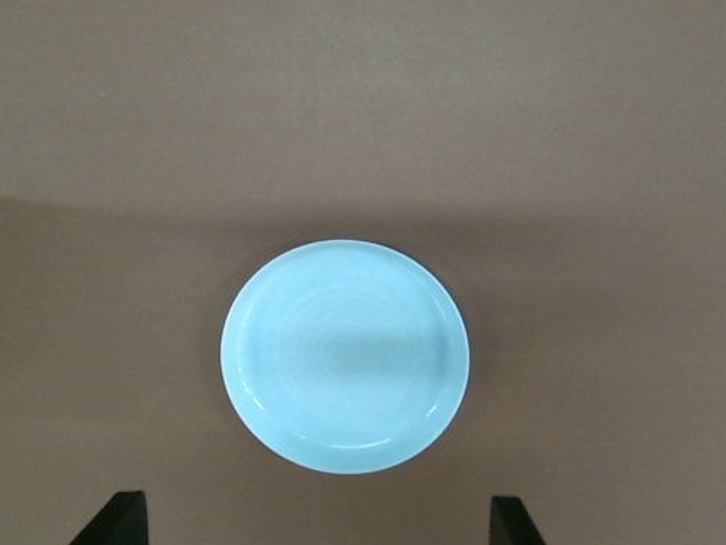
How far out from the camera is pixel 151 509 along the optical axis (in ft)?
1.601

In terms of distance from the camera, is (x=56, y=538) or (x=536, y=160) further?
(x=56, y=538)

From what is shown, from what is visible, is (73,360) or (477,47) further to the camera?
(73,360)

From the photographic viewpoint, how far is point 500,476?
0.464 metres

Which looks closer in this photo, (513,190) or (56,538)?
(513,190)

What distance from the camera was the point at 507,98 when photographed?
0.404 metres

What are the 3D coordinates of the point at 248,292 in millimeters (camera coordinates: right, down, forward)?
(-85, 15, 432)

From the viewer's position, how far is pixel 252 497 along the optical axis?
481 millimetres

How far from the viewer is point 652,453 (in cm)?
45.2

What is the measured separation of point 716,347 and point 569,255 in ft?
0.439

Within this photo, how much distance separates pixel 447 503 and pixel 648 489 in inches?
6.34

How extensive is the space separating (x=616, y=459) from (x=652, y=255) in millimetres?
164

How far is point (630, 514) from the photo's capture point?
0.464 meters

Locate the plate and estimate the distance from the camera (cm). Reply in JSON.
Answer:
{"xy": [346, 355], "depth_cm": 44.7}

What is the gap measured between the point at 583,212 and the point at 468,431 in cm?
18.8

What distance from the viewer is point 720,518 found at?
0.460 m

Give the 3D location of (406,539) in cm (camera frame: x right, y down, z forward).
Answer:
(3.7, 22.5, 48.1)

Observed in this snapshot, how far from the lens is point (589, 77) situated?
39.9 centimetres
